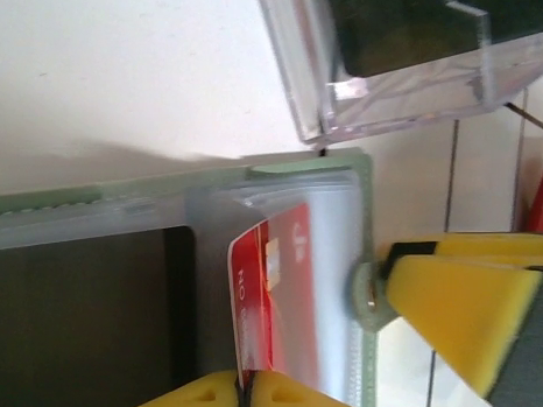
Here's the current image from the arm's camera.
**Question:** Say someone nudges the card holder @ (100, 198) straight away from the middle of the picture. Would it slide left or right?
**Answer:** Left.

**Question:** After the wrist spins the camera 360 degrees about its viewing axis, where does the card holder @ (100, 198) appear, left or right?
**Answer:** Left.

